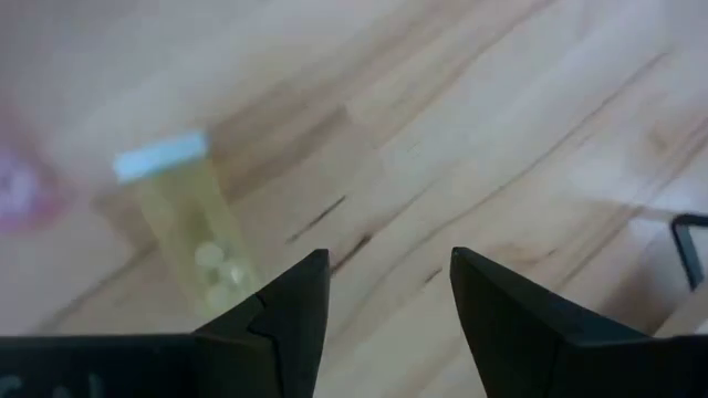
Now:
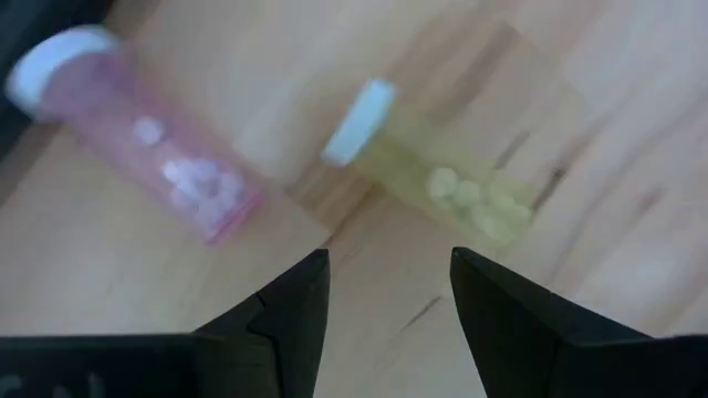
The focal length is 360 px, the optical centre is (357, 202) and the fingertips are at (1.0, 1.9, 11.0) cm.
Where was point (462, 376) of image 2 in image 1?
out of view
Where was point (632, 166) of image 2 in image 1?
[422, 244]
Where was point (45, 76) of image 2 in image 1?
out of view
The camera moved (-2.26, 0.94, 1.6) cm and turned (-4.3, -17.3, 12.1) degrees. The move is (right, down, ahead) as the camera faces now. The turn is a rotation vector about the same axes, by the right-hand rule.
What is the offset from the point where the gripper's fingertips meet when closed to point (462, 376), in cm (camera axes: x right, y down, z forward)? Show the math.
Match in image 1: out of view, so can't triangulate
Estimated depth ~ 13.7 cm
Right of the camera = (x - centre x) * depth / focal length = (462 - 357) * 13.7 / 360 = 4.0 cm
Down from the camera = (y - centre y) * depth / focal length = (376 - 202) * 13.7 / 360 = 6.6 cm
From the fingertips = (right, down, depth) - fingertips = (4.0, 6.6, 13.7) - (1.0, 1.9, 11.0) = (3.0, 4.7, 2.7) cm
Would the fingertips close on that exact spot? no
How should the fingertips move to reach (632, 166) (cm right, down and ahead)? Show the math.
Match in image 1: (422, 244)
Lens distortion: small
Without the rotation = (422, 244) rotated by (4.3, 17.3, -12.1) degrees = (549, 192)
Disparity in x = 549 - 632 = -83 px
Pixels from centre = 549 - 357 = 192 px
Depth = (focal length * move right - pixels from centre * move ahead) / disparity = (360 * (-2.26) - 192 * 1.6) / (-83) = (-813.6 - 307.2) / (-83) = -1120.8 / (-83) = 13.5 cm
Right of the camera ~ 10.5 cm
Down from the camera ~ -1.4 cm
From the fingertips = (right, down, depth) - fingertips = (10.5, -1.4, 13.5) - (1.0, 1.9, 11.0) = (9.5, -3.3, 2.5) cm
Would the fingertips close on that exact spot? no
